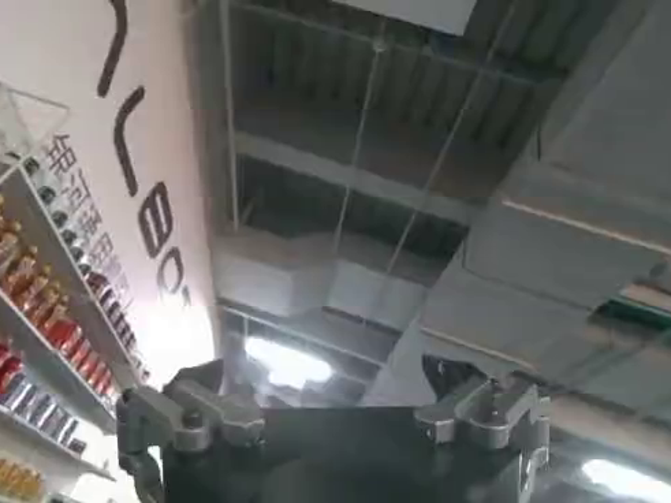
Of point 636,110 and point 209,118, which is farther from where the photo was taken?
point 209,118

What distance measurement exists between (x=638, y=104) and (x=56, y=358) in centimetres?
284.1

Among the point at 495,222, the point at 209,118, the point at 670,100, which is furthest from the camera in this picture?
the point at 209,118

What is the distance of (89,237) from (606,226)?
290.2 cm

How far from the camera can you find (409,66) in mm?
3347

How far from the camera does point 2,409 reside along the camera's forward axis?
68.85 inches

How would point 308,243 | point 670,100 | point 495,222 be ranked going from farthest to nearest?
1. point 308,243
2. point 495,222
3. point 670,100

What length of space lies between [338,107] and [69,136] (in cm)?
236.1

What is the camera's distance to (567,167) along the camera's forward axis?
2300mm

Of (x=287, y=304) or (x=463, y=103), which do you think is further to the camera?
(x=287, y=304)

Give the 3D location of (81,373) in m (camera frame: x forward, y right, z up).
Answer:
(2.408, -1.418, -0.681)

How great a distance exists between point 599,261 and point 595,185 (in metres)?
0.658

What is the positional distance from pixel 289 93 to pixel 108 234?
80.33 inches

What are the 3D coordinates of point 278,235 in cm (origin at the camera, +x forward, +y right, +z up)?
(496.4, -63.8, 17.1)

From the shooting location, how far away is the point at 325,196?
4710 mm

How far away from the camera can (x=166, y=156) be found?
318.5cm

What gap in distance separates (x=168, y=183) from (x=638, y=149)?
292.9cm

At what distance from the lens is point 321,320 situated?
6.102m

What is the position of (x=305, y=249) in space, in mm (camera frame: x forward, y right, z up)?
(4879, -331, 20)

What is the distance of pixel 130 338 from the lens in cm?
297.0

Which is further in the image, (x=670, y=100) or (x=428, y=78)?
(x=428, y=78)

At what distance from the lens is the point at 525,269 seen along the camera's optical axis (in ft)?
10.117

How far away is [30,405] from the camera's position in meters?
2.200
